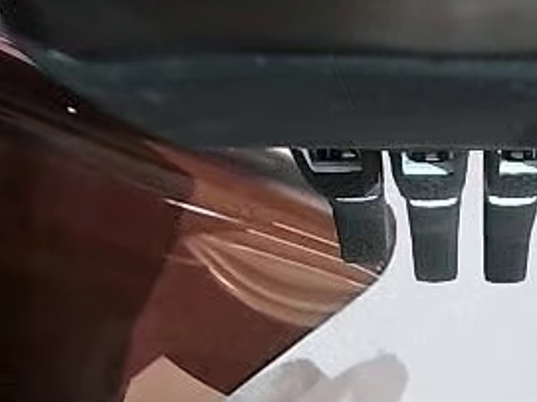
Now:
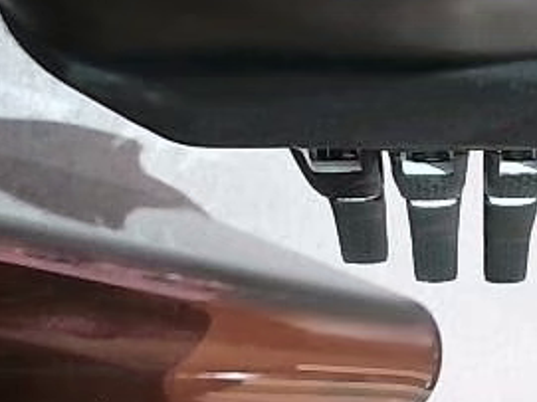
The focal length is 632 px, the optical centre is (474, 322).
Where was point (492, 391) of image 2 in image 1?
[440, 338]
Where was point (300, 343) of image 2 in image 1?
[293, 202]
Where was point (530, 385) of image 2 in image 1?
[475, 340]
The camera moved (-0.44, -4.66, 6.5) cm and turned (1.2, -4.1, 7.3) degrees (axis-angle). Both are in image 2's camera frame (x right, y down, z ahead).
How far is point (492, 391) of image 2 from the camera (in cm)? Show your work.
Same point in image 1: (440, 338)
Lens distortion: small
Corrected for the turn = (440, 338) rotated by (-1.2, 4.1, -7.3) degrees = (488, 353)
Disparity in y = 353 - 391 = -38 px
Pixels from centre = 353 - 322 = 31 px
Depth = (focal length * move down - pixels from centre * move ahead) / disparity = (632 * (-4.66) - 31 * 6.5) / (-38) = (-2945.12 - 201.5) / (-38) = -3146.62 / (-38) = 82.8 cm
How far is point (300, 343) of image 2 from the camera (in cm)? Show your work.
Same point in image 1: (293, 202)
Lens distortion: small
Corrected for the turn = (293, 202) rotated by (-1.2, 4.1, -7.3) degrees = (329, 238)
Disparity in y = 238 - 343 = -105 px
Pixels from centre = 238 - 322 = -84 px
Depth = (focal length * move down - pixels from centre * move ahead) / disparity = (632 * (-4.66) - (-84) * 6.5) / (-105) = (-2945.12 - (-546)) / (-105) = -2399.12 / (-105) = 22.8 cm
